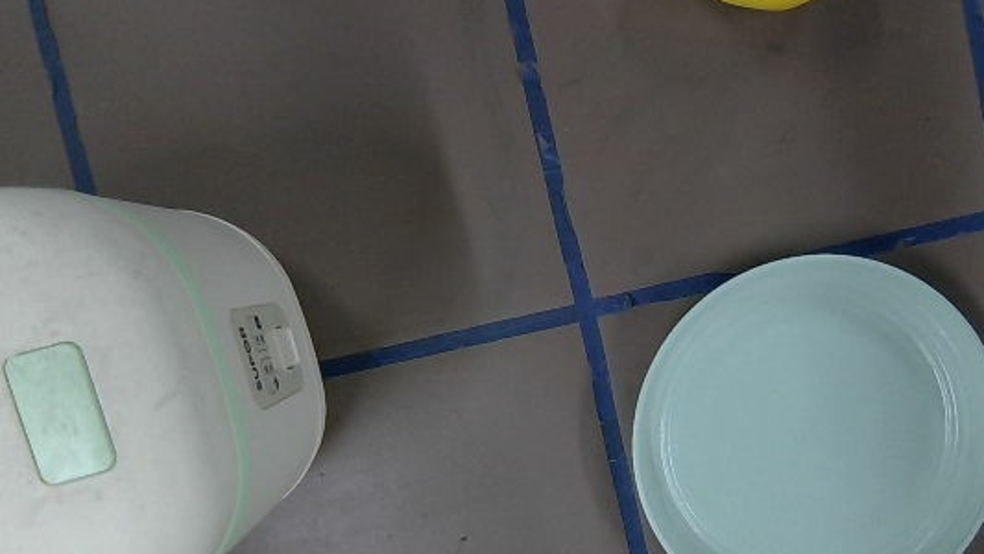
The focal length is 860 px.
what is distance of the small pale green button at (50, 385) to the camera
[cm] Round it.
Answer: roughly 28cm
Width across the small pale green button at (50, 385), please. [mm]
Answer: roughly 26mm
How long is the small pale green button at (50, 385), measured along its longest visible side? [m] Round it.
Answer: roughly 0.04m
